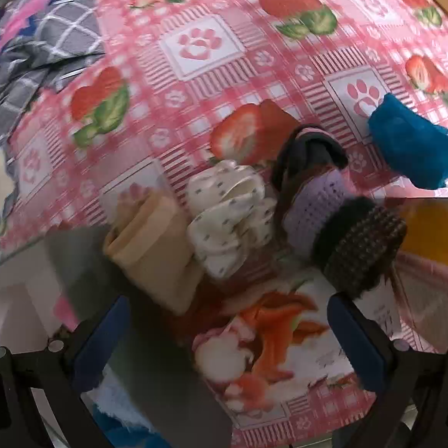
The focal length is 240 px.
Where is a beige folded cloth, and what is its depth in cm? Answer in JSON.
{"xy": [153, 250], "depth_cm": 13.3}
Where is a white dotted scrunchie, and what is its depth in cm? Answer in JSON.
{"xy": [230, 219], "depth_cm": 13.0}
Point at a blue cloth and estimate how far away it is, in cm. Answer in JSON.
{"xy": [414, 146], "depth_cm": 12.5}
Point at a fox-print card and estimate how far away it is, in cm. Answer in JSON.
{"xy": [272, 342], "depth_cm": 12.9}
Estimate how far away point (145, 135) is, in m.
0.191
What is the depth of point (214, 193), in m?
0.135
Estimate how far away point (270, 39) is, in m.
0.169
